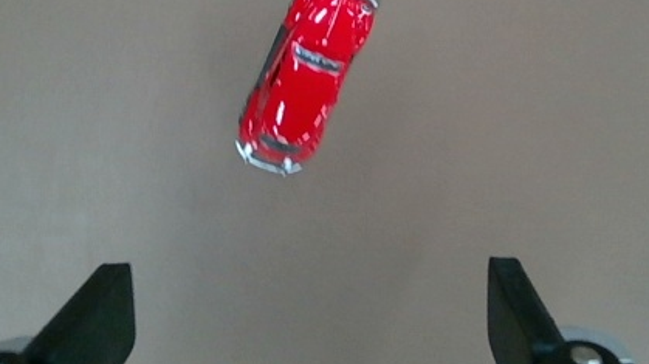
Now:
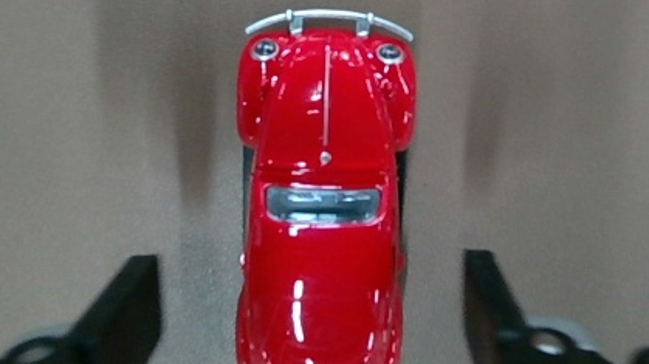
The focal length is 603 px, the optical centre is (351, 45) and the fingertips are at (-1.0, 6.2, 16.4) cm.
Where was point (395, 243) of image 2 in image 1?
[338, 90]
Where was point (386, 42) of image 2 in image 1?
[365, 3]
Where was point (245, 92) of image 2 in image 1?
[300, 1]
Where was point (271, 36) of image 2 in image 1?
out of view
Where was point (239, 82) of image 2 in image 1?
out of view
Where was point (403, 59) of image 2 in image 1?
[370, 13]
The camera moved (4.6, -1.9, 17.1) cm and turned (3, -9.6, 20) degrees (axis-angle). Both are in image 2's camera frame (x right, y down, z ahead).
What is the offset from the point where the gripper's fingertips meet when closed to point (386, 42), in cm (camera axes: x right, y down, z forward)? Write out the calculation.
Same point in image 1: (365, 3)
Lens distortion: small
With the camera's turn undone = (365, 3) rotated by (-3, 9.6, -20) degrees = (455, 14)
Disparity in x = 455 - 386 = 69 px
Pixels from centre = 455 - 351 = 104 px
Depth = (focal length * move right - pixels from centre * move ahead) / disparity = (603 * 4.6 - 104 * 17.1) / 69 = (2773.8 - 1778.4) / 69 = 995.4 / 69 = 14.4 cm
Right of the camera = (x - centre x) * depth / focal length = (386 - 351) * 14.4 / 603 = 0.8 cm
Down from the camera = (y - centre y) * depth / focal length = (42 - 45) * 14.4 / 603 = -0.1 cm
From the fingertips = (right, down, depth) - fingertips = (0.8, -0.1, 14.4) - (-1.0, 6.2, 16.4) = (1.8, -6.3, -2.0) cm
Between the fingers? no
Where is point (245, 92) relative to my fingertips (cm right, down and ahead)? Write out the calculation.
Same point in image 1: (300, 1)
Lens distortion: small
With the camera's turn undone = (300, 1) rotated by (-3, 9.6, -20) degrees = (393, 35)
Disparity in x = 393 - 245 = 148 px
Pixels from centre = 393 - 351 = 42 px
Depth = (focal length * move right - pixels from centre * move ahead) / disparity = (603 * 4.6 - 42 * 17.1) / 148 = (2773.8 - 718.2) / 148 = 2055.6 / 148 = 13.9 cm
Right of the camera = (x - centre x) * depth / focal length = (245 - 351) * 13.9 / 603 = -2.4 cm
Down from the camera = (y - centre y) * depth / focal length = (92 - 45) * 13.9 / 603 = 1.1 cm
From the fingertips = (right, down, depth) - fingertips = (-2.4, 1.1, 13.9) - (-1.0, 6.2, 16.4) = (-1.4, -5.1, -2.5) cm
Between the fingers? no
